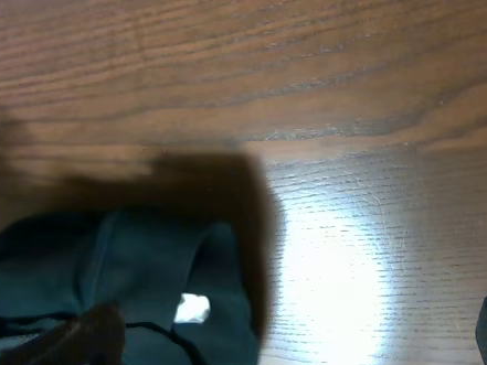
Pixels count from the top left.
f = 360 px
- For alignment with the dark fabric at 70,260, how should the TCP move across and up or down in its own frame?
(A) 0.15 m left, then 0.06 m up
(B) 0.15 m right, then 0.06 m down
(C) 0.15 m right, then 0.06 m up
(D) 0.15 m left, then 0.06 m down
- D
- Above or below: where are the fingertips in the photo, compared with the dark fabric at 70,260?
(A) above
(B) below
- B
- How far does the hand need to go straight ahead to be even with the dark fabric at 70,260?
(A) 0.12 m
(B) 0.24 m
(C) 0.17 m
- A
